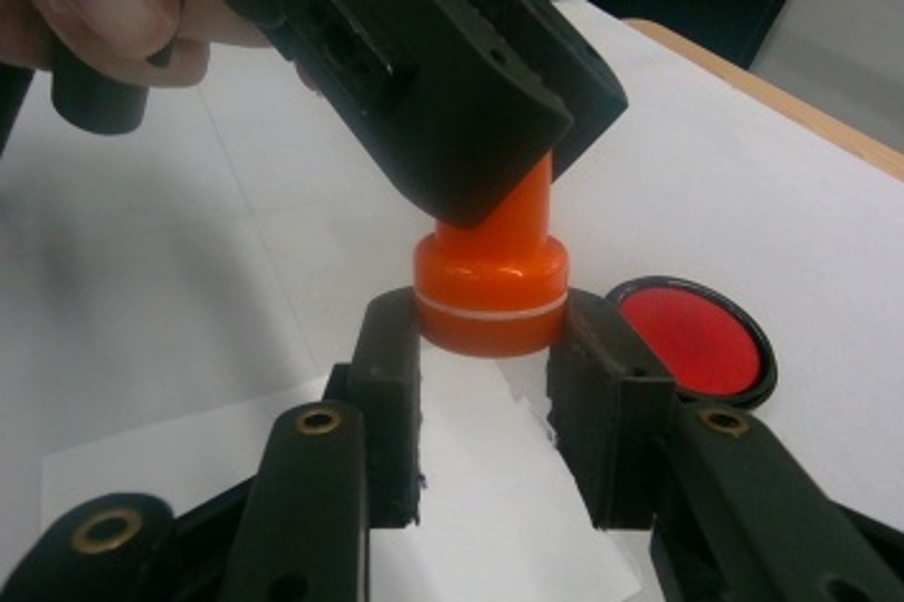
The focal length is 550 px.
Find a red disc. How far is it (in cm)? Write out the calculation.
Pixel: (700, 340)
Endpoints: (656, 286), (740, 390)
Span in pixels = sqrt((740 - 656)**2 + (390 - 286)**2) = 134 px
Actual span ~ 5.3 cm
Depth = focal length * actual span / span in pixels = 550 * 5.3 / 134 = 21.8 cm
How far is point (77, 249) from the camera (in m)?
0.226
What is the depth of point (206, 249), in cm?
23.4
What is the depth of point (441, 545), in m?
0.159
